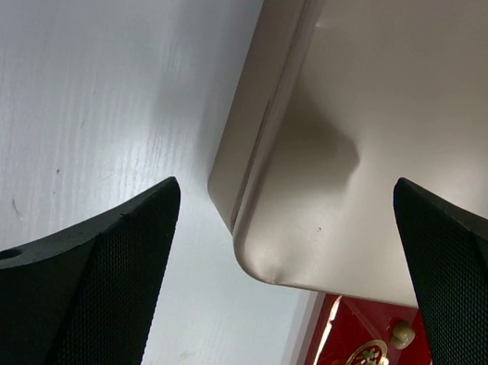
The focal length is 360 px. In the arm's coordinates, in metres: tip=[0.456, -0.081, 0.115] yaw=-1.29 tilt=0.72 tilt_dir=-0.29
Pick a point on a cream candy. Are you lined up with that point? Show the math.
Cream candy: pixel (401, 334)
Spot straight below the gripper: (270, 176)
Offset right in the image ≈ 0.179 m
Offset up in the image ≈ -0.238 m
Image right, in the arm's axes = (cos(yaw), sin(yaw)) = (cos(-1.29), sin(-1.29)) = (0.277, -0.961)
Image up, in the arm's axes = (-sin(yaw), cos(yaw)) = (0.961, 0.277)
Move = offset right × image right + offset up × image up = 0.179 × (0.277, -0.961) + (-0.238) × (0.961, 0.277) = (-0.179, -0.238) m
Target = tip + move = (0.456, -0.081) + (-0.179, -0.238) = (0.277, -0.319) m
Length of the move = √((-0.179)² + (-0.238)²) = 0.298 m
Lined up (within 0.02 m)? 0.298 ≥ 0.02, so no
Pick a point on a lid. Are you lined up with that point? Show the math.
Lid: pixel (415, 107)
Spot straight below the gripper: (270, 176)
Offset right in the image ≈ 0.067 m
Offset up in the image ≈ 0.029 m
Image right, in the arm's axes = (cos(yaw), sin(yaw)) = (cos(-1.29), sin(-1.29)) = (0.277, -0.961)
Image up, in the arm's axes = (-sin(yaw), cos(yaw)) = (0.961, 0.277)
Move = offset right × image right + offset up × image up = 0.067 × (0.277, -0.961) + 0.029 × (0.961, 0.277) = (0.046, -0.056) m
Target = tip + move = (0.456, -0.081) + (0.046, -0.056) = (0.502, -0.137) m
Length of the move = √(0.046² + (-0.056)²) = 0.072 m
Lined up (within 0.02 m)? 0.072 ≥ 0.02, so no
